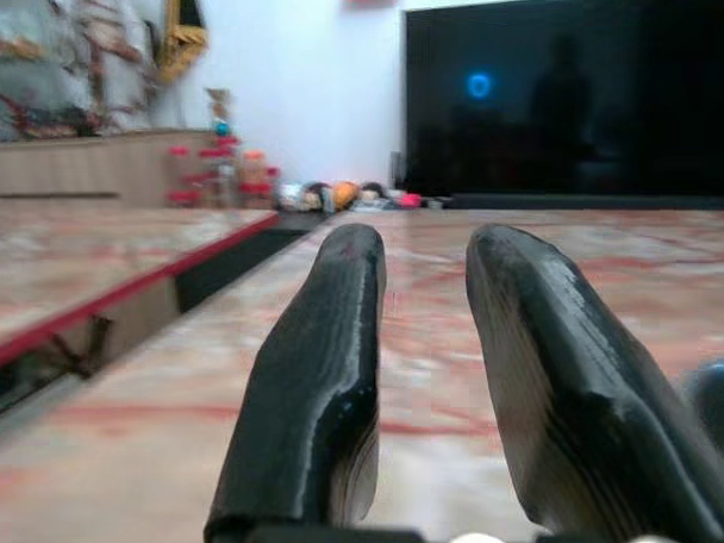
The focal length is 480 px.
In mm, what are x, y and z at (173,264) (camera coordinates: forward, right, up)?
(717, -284, 10)

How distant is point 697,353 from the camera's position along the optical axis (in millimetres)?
364

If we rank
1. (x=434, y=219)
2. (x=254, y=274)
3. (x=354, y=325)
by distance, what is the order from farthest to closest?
(x=434, y=219), (x=254, y=274), (x=354, y=325)

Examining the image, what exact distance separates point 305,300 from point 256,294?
0.483 m

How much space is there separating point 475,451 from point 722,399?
12.1 cm

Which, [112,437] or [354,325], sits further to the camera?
[112,437]

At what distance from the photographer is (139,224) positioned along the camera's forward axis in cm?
96.8

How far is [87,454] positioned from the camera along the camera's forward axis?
11.37 inches

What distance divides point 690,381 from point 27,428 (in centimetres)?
40.1

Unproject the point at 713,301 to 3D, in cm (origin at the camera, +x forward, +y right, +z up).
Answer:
(45.7, 33.2, -2.9)

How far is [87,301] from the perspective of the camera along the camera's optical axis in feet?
1.843

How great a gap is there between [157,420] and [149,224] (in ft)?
2.419

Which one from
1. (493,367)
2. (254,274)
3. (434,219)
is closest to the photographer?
(493,367)

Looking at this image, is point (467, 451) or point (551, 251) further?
point (467, 451)

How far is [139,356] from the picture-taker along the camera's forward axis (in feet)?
1.336

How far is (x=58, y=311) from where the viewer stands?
52.7cm

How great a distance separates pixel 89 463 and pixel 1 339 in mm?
273

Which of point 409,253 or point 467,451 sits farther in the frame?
point 409,253

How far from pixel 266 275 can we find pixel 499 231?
53.5cm

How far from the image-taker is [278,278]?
592 mm

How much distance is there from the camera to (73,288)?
1.969 ft

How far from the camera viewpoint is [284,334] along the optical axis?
0.066 m

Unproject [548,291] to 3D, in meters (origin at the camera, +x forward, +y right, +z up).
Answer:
(0.069, 0.026, -0.003)
